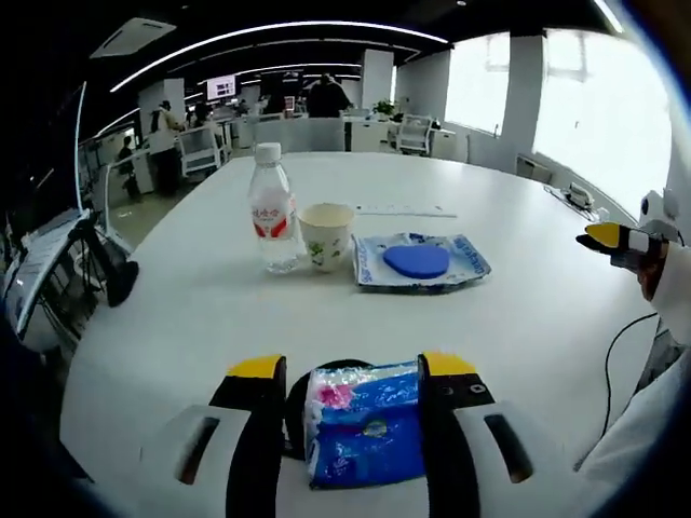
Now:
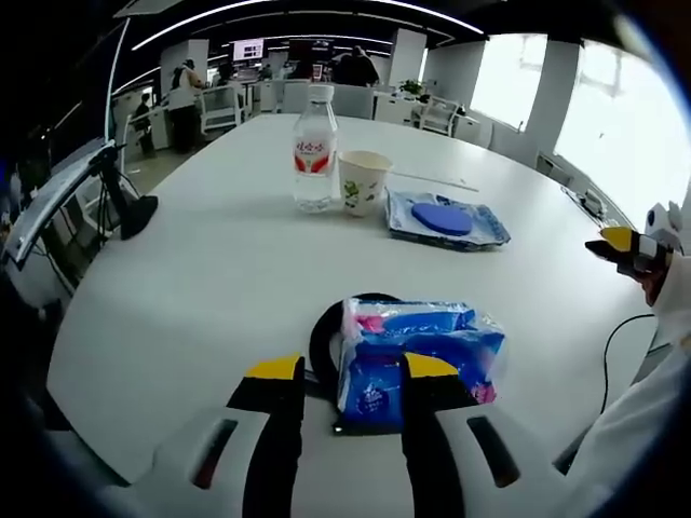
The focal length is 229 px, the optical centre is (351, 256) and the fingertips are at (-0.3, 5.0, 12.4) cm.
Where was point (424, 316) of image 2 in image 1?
[392, 381]
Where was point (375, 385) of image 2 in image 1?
[341, 453]
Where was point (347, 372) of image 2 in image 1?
[313, 444]
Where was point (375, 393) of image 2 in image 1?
[341, 460]
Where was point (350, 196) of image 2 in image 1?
[315, 254]
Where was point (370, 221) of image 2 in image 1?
[340, 276]
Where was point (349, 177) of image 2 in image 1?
[310, 237]
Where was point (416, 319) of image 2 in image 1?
[384, 385]
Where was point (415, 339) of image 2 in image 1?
[374, 412]
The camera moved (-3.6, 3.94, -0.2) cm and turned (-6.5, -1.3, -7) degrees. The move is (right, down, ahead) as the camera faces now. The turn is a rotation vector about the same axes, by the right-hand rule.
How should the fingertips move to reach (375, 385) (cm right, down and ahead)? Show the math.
Same point in image 1: (341, 453)
Lens distortion: too large to triangulate
Estimated depth ≈ 13.3 cm
Right of the camera ≈ 1.5 cm
Down from the camera ≈ 8.5 cm
Offset = (right, down, depth) - fingertips = (1.5, 8.5, 13.3) - (-0.3, 5.0, 12.4) = (1.8, 3.5, 0.9) cm
Between the fingers? no
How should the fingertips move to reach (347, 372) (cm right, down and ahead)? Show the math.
Same point in image 1: (313, 444)
Lens distortion: too large to triangulate
Estimated depth ≈ 13.6 cm
Right of the camera ≈ -0.3 cm
Down from the camera ≈ 7.6 cm
Offset = (right, down, depth) - fingertips = (-0.3, 7.6, 13.6) - (-0.3, 5.0, 12.4) = (0.0, 2.6, 1.2) cm
Between the fingers? no
